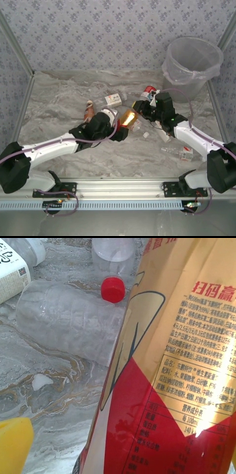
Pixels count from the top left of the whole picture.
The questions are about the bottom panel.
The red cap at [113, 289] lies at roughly 24.5 cm from the camera.
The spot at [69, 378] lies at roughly 22.7 cm from the camera.
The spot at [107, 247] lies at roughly 29.6 cm from the camera.
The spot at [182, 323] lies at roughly 7.0 cm from the camera.
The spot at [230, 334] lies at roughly 6.7 cm from the camera.
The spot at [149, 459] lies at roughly 6.6 cm from the camera.
